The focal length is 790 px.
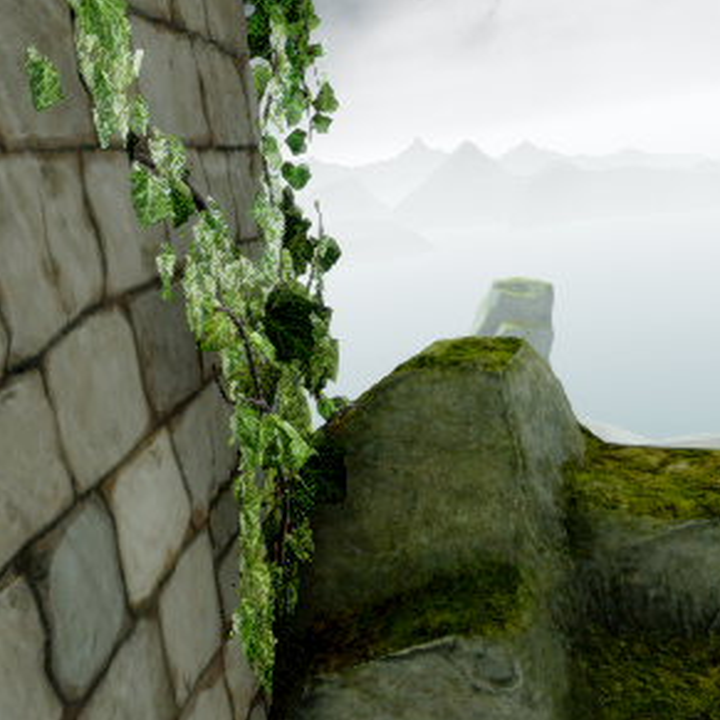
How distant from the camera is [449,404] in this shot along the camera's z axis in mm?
2752

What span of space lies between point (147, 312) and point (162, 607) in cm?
76

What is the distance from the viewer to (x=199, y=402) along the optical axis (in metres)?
2.36

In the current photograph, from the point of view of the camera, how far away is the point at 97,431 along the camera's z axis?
1684mm

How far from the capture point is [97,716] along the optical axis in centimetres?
155

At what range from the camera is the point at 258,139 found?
11.1 feet

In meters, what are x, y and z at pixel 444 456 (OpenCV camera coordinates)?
(0.26, 0.33, 2.73)

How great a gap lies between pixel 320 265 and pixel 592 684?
199 centimetres

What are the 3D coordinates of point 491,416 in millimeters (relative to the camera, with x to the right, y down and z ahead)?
(409, 194, 2706)

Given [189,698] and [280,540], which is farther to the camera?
[280,540]

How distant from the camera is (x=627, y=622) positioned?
271 cm

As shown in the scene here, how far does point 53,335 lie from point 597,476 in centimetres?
200

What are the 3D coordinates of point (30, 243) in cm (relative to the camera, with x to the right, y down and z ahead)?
(-65, -23, 149)

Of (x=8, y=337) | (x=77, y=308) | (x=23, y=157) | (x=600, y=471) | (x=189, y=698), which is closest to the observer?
(x=8, y=337)

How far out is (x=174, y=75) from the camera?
2420 millimetres

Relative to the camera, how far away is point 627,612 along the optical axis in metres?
2.71

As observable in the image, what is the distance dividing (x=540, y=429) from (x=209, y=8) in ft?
6.24

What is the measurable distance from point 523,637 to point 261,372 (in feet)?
3.63

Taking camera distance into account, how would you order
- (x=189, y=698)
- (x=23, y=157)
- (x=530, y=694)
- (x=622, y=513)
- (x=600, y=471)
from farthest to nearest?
(x=600, y=471) → (x=622, y=513) → (x=530, y=694) → (x=189, y=698) → (x=23, y=157)

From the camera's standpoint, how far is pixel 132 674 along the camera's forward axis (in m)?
1.72

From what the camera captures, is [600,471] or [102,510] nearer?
[102,510]

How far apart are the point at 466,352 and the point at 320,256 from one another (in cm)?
100

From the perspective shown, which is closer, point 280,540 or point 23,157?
point 23,157
